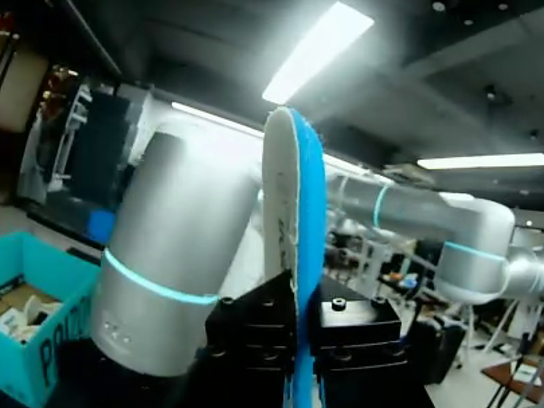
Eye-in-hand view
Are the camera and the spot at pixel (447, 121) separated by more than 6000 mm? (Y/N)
N.
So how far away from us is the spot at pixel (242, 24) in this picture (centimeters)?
Approximately 262.9 cm.
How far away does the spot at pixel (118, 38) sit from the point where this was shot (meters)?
Approximately 3.153 m.
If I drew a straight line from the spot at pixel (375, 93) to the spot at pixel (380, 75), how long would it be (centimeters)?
Approximately 49.8 cm.
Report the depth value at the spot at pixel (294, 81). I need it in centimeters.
Approximately 244.8 cm.
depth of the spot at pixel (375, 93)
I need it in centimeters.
Approximately 302.2 cm.
